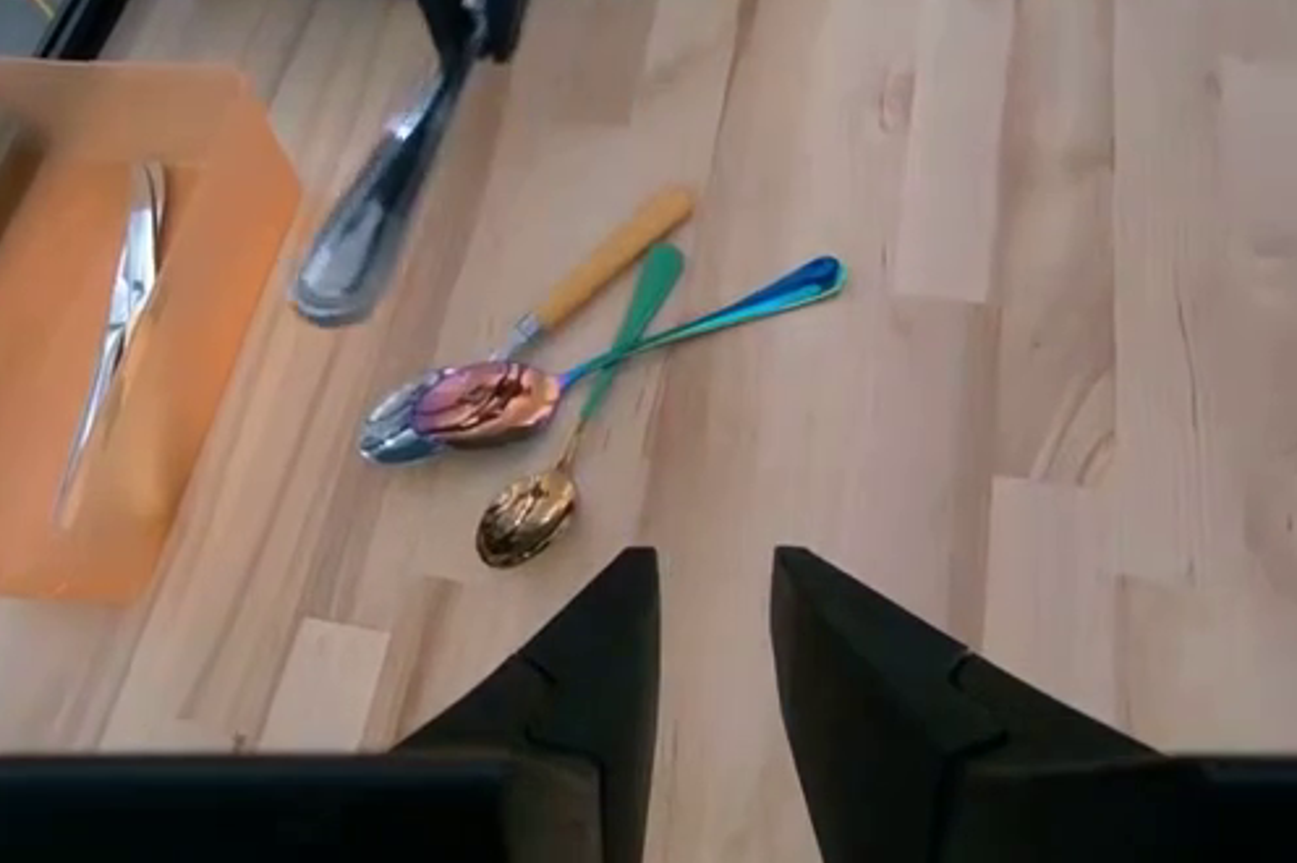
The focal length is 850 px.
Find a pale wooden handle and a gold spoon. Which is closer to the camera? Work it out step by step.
Pale wooden handle: pixel (665, 213), depth ≈ 40.8 cm
Gold spoon: pixel (524, 519), depth ≈ 34.3 cm
Depths: 34.3 < 40.8
Closer to the camera: gold spoon
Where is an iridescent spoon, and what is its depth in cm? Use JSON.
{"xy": [490, 401], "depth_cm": 36.2}
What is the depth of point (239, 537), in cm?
37.6
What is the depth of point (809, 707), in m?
0.090
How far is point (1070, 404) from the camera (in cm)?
34.8
